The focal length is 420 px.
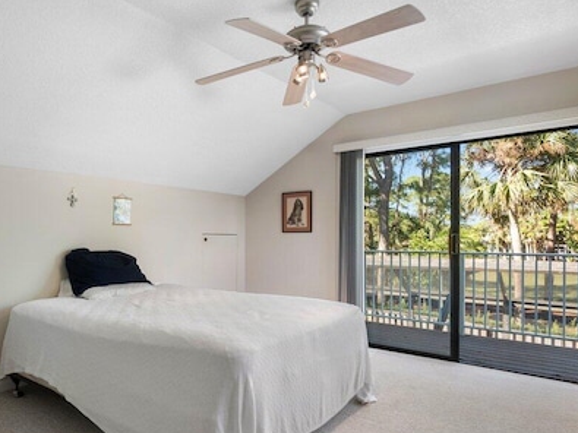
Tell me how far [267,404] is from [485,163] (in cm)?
486

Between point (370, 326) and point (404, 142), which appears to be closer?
point (404, 142)

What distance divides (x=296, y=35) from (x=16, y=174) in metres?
2.36

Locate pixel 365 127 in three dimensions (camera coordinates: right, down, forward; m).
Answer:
(0.78, -0.95, 4.75)

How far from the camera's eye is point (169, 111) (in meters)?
3.43

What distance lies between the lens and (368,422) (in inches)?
108

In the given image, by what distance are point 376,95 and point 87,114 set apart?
2700 millimetres

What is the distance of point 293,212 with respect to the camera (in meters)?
5.17

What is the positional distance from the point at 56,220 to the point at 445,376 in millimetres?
3539

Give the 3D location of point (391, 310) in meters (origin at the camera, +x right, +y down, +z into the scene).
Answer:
(1.25, 1.19, 5.54)

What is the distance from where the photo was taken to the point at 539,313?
501cm

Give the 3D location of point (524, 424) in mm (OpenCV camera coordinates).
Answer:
(1431, 1298, 2840)

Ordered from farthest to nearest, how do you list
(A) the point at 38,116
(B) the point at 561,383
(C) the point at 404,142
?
1. (C) the point at 404,142
2. (B) the point at 561,383
3. (A) the point at 38,116

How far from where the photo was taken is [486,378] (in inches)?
149

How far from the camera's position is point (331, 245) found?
4.92 meters

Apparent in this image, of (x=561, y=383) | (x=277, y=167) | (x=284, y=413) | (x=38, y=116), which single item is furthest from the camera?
(x=277, y=167)

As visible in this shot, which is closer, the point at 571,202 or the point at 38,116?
the point at 38,116

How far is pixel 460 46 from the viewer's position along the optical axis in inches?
127

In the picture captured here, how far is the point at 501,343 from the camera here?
16.6 feet

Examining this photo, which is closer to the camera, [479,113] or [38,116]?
[38,116]

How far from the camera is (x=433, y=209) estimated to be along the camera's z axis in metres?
5.14

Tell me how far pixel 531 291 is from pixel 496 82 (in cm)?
238

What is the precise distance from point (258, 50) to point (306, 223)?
2.39m
